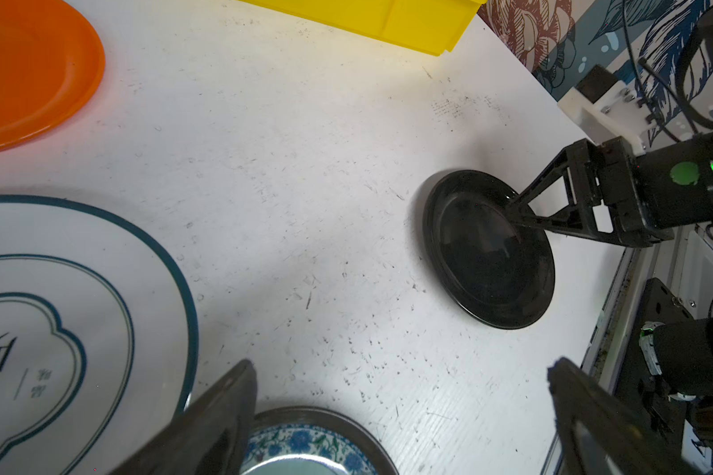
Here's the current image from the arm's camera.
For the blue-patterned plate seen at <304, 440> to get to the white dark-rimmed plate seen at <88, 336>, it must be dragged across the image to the left.
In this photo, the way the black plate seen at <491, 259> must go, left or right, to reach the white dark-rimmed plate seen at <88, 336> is left.
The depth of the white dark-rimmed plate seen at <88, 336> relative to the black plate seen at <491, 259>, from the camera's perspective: closer.
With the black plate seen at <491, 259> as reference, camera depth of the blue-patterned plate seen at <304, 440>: closer.
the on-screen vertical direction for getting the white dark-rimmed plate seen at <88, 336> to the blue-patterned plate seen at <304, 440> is down
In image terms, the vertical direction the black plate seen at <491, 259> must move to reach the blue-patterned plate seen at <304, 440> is down.
